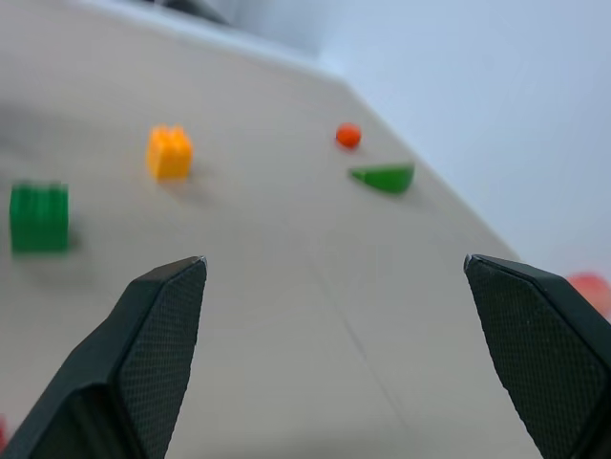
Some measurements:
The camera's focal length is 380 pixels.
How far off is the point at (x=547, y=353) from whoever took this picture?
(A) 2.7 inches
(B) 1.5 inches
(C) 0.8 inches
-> A
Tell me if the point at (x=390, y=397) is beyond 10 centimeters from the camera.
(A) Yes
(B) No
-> A
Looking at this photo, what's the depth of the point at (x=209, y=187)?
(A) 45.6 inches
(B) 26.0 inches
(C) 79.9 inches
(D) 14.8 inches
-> D
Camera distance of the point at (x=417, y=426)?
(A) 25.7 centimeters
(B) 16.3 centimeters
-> A
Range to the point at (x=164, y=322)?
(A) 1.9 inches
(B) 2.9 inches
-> B
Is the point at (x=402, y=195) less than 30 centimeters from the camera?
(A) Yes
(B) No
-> B
